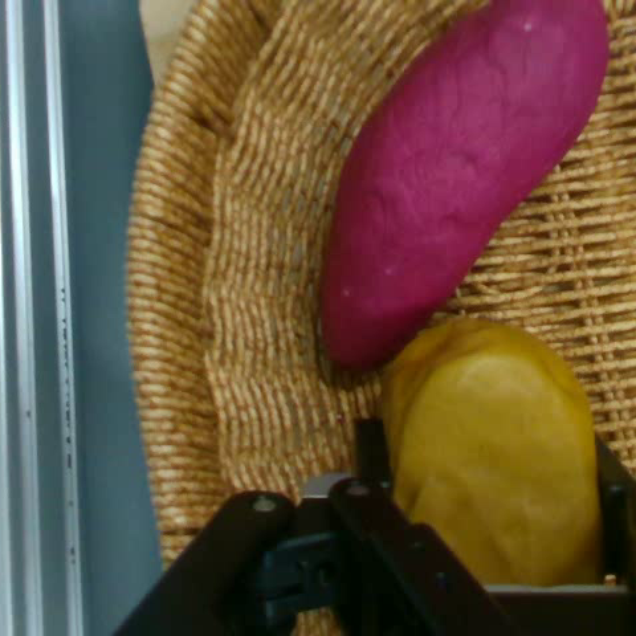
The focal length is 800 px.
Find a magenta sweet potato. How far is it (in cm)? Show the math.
Pixel: (460, 172)
Edge pixels: (376, 109), (508, 215)
Size in the image = √((508 − 376)² + (215 − 109)²) = 169 px
Actual size ≈ 4.3 cm
Distance from the camera = focal length × actual size ÷ size in the image = 800 × 4.3 ÷ 169 = 20.4 cm
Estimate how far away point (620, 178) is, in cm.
23.0
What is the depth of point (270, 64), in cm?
22.7
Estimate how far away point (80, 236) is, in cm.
30.7
